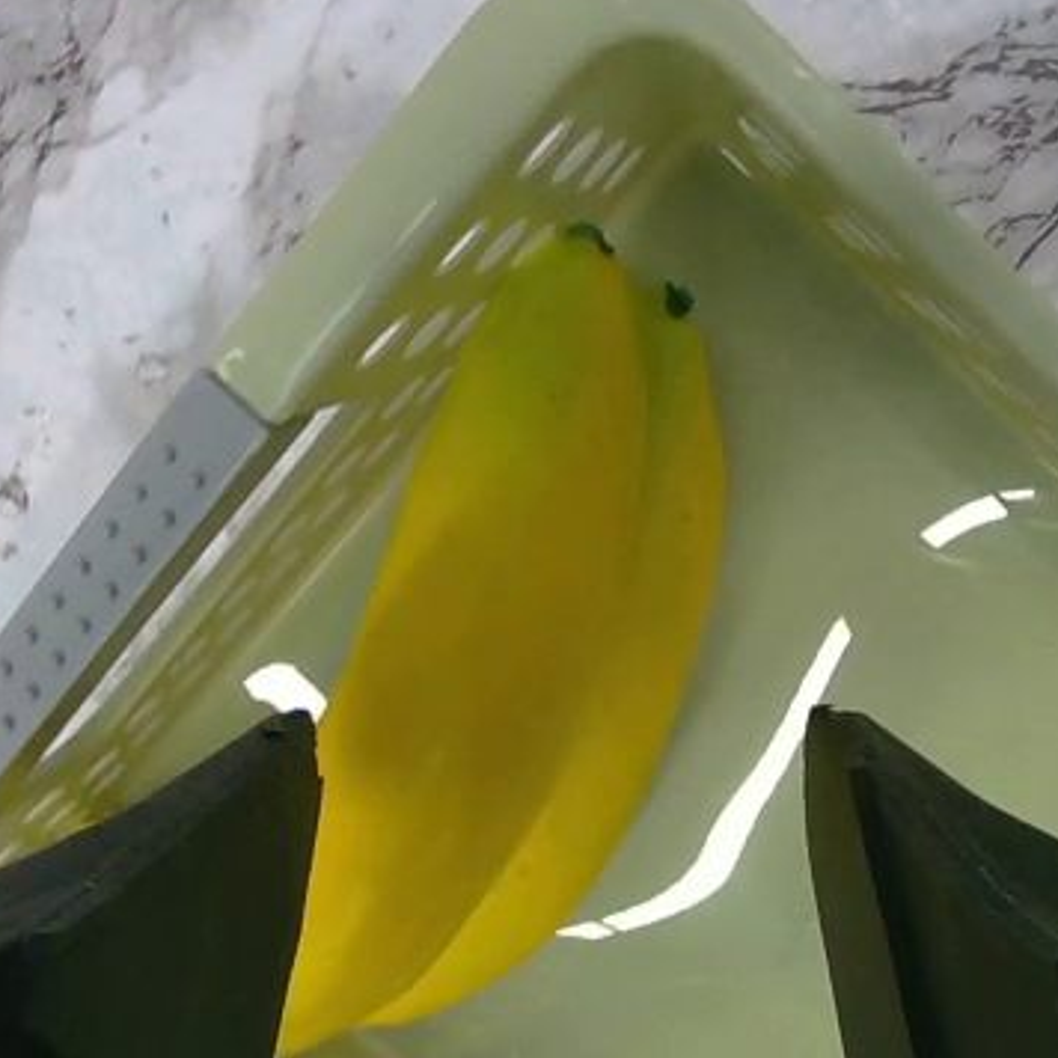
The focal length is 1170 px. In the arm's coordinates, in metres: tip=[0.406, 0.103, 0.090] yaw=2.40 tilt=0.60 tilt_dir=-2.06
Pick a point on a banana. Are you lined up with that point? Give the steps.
Banana: at (494, 607)
Where the gripper would land if lowered vertically: (603, 675)
Error right in the image ~ -0.011 m
Error up in the image ~ 0.015 m
Image right, in the arm's axes = (cos(yaw), sin(yaw)) = (cos(2.40), sin(2.40)) = (-0.737, 0.675)
Image up, in the arm's axes = (-sin(yaw), cos(yaw)) = (-0.675, -0.737)
Move = error right * image right + error up * image up = -0.011 * (-0.737, 0.675) + 0.015 * (-0.675, -0.737) = (-0.002, -0.018) m
Goal = tip + move = (0.406, 0.103) + (-0.002, -0.018) = (0.404, 0.085) m
Distance to move = sqrt((-0.002)**2 + (-0.018)**2) = 0.018 m
Lined up (within 0.02 m)? 0.018 < 0.02, so yes
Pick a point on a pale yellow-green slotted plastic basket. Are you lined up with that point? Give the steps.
Pale yellow-green slotted plastic basket: at (982, 554)
Where the gripper would land if lowered vertically: (603, 675)
Error right in the image ~ 0.059 m
Error up in the image ~ 0.008 m
Image right, in the arm's axes = (cos(yaw), sin(yaw)) = (cos(2.40), sin(2.40)) = (-0.737, 0.675)
Image up, in the arm's axes = (-sin(yaw), cos(yaw)) = (-0.675, -0.737)
Move = error right * image right + error up * image up = 0.059 * (-0.737, 0.675) + 0.008 * (-0.675, -0.737) = (-0.049, 0.034) m
Goal = tip + move = (0.406, 0.103) + (-0.049, 0.034) = (0.357, 0.137) m
Distance to move = sqrt((-0.049)**2 + 0.034**2) = 0.060 m
Lined up (within 0.02 m)? 0.060 >= 0.02, so no
